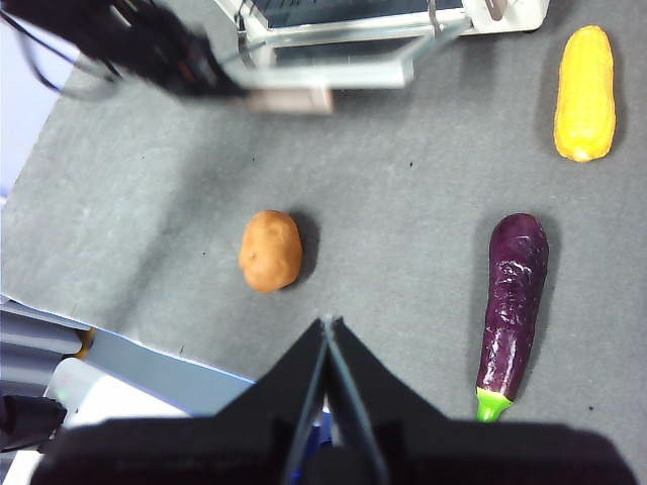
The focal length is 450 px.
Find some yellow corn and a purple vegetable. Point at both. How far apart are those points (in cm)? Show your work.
Yellow corn: pixel (584, 113), depth ~ 37.0 cm
Purple vegetable: pixel (518, 243), depth ~ 35.6 cm
Offset across the image ~ 12.0 cm
Depth offset = 37.0 - 35.6 = 1.4 cm
Distance = sqrt(offset across the image**2 + depth offset**2) = sqrt(12.0**2 + 1.4**2) = 12.1 cm
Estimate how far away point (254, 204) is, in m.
0.558
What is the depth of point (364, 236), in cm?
47.1
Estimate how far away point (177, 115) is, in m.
0.696
